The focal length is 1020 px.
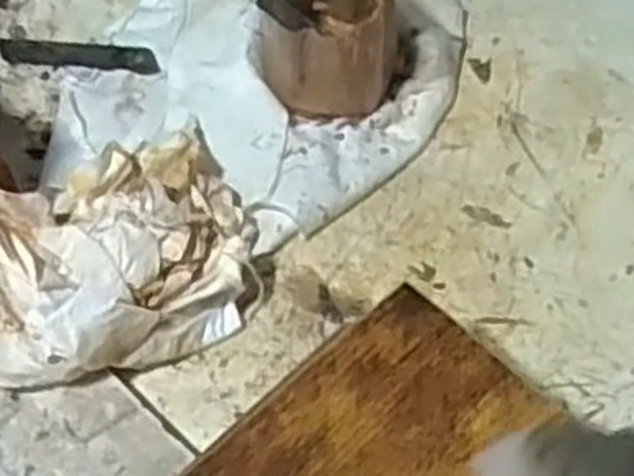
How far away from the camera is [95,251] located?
0.455 meters

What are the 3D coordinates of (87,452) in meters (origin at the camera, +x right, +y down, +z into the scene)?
(-0.102, 0.095, 0.447)

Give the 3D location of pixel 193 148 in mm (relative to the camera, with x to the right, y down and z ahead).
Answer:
(-63, -46, 521)

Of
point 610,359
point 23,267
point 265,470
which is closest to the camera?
point 265,470

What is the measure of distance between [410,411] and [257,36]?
25.5 centimetres

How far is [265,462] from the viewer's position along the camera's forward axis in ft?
1.232

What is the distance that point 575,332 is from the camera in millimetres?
489

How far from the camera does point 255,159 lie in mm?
540

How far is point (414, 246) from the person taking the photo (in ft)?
1.706

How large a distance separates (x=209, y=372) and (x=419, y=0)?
25.8 centimetres

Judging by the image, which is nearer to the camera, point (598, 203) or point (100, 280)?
point (100, 280)

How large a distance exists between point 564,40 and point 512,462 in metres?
0.321

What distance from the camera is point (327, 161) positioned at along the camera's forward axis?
0.534m

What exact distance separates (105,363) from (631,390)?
0.241 metres

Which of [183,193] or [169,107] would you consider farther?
[169,107]

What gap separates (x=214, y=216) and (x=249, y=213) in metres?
0.025

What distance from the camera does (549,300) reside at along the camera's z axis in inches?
19.72

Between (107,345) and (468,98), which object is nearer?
(107,345)

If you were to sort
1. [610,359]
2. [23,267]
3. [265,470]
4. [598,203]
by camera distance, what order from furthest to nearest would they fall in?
[598,203], [610,359], [23,267], [265,470]

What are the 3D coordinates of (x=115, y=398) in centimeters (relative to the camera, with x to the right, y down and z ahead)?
(-9.2, 7.3, 46.1)

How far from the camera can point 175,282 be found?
46.8cm

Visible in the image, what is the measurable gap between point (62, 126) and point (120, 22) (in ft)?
0.284

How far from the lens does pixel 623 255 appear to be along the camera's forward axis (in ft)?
1.683
